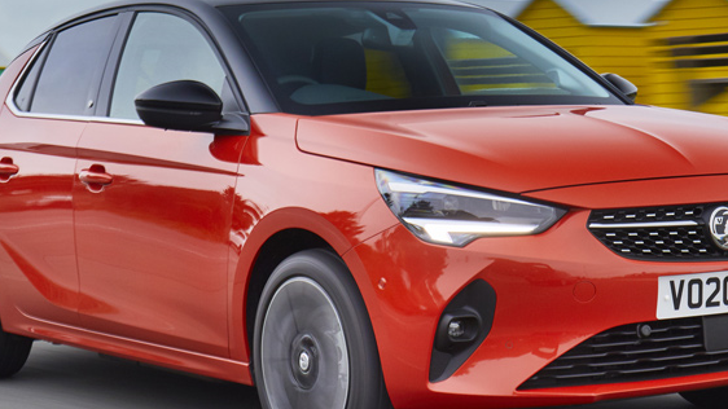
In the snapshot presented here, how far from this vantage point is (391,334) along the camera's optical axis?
15.0 ft

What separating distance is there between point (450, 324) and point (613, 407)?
1.62 metres

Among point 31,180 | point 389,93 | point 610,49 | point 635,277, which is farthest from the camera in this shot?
point 610,49

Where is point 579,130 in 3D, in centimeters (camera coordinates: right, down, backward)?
(67, -23, -493)

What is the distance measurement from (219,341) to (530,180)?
1.35m

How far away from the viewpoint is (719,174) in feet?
15.4

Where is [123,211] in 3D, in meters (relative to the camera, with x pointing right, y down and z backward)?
(-0.86, 0.03, -5.74)

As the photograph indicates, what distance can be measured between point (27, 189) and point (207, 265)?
1449 mm

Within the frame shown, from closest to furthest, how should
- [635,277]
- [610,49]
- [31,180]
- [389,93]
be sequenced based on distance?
[635,277]
[389,93]
[31,180]
[610,49]

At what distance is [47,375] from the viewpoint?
7.25 m

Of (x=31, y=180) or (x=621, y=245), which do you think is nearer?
(x=621, y=245)

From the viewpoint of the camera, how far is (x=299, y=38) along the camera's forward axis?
18.4 ft

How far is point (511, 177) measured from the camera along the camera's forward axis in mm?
4509

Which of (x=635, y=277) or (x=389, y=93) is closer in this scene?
(x=635, y=277)

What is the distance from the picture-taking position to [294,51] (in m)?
5.54

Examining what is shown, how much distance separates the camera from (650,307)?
4492mm

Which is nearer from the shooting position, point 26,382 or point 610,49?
point 26,382

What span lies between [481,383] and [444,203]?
1.70 ft

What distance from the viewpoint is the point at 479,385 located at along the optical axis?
4.49m

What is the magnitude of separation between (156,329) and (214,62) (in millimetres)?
963

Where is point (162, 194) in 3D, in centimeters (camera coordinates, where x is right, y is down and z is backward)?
(-69, -3, -551)

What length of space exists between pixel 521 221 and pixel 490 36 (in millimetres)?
1837

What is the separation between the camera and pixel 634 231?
4.50 m
